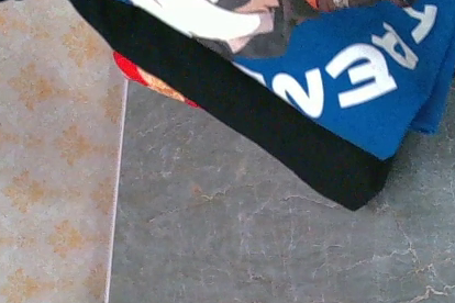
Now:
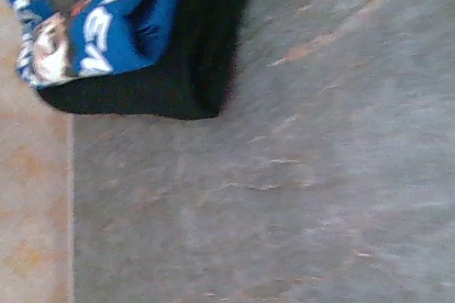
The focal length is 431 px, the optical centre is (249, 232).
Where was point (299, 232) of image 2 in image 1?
[366, 257]
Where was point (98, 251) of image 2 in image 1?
[142, 242]
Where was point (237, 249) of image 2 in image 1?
[294, 264]
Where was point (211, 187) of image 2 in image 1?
[272, 195]
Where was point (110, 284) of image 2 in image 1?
[151, 277]
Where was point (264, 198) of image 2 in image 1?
[330, 215]
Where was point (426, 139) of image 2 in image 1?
out of view
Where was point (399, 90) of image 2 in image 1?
out of view
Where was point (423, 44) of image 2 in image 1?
out of view
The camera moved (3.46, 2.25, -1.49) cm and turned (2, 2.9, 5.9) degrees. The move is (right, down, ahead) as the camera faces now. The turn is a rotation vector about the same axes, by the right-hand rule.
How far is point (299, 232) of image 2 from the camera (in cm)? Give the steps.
Same point in image 1: (366, 257)
Lens distortion: small
With the camera's turn undone = (366, 257) rotated by (-2, -2.9, -5.9) degrees = (346, 261)
Disparity in x = 346 - 299 = 47 px
Pixels from centre = 346 - 249 = 97 px
Depth = (focal length × move right - pixels from centre × move ahead) / disparity = (431 × 3.46 - 97 × (-1.49)) / 47 = (1491.26 - (-144.53)) / 47 = 1635.79 / 47 = 34.8 cm
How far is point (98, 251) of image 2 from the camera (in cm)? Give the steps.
Same point in image 1: (142, 242)
Lens distortion: small
With the camera's turn undone = (142, 242) rotated by (-2, -2.9, -5.9) degrees = (121, 270)
Disparity in x = 121 - 98 = 23 px
Pixels from centre = 121 - 249 = -128 px
Depth = (focal length × move right - pixels from centre × move ahead) / disparity = (431 × 3.46 - (-128) × (-1.49)) / 23 = (1491.26 - 190.72) / 23 = 1300.54 / 23 = 56.5 cm
